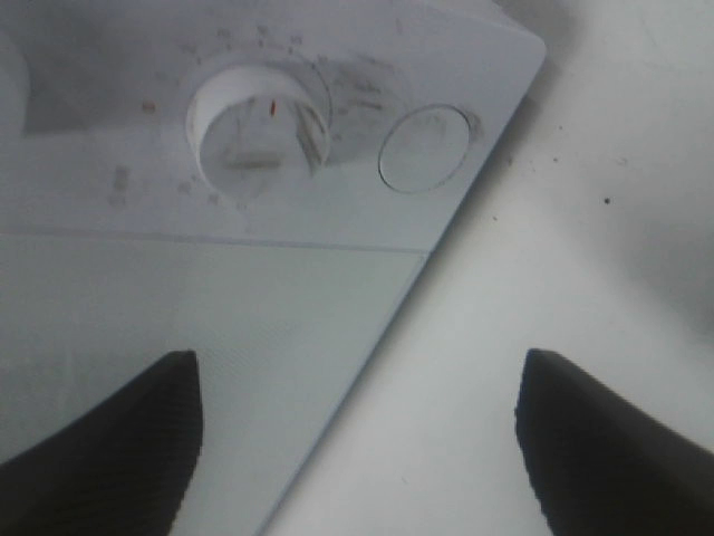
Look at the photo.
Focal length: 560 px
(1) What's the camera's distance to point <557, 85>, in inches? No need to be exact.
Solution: 8 in.
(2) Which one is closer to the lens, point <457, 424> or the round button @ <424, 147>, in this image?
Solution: The round button @ <424, 147>, by the look of it.
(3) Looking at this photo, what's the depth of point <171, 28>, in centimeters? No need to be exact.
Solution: 14 cm.
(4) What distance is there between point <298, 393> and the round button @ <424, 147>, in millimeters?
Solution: Looks like 141 mm.
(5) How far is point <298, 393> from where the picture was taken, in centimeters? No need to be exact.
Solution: 27 cm, roughly.
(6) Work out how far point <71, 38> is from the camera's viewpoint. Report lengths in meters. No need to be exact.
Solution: 0.13 m, roughly.
